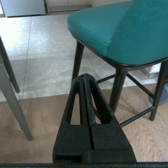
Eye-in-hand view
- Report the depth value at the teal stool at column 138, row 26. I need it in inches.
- ~15.2 inches
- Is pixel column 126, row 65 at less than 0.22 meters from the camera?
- no
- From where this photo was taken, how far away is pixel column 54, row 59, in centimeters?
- ~144.5 centimeters
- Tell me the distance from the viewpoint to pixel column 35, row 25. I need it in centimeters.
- ~201.7 centimeters
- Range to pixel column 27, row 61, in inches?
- ~55.2 inches
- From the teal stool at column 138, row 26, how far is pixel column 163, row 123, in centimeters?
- ~80.3 centimeters
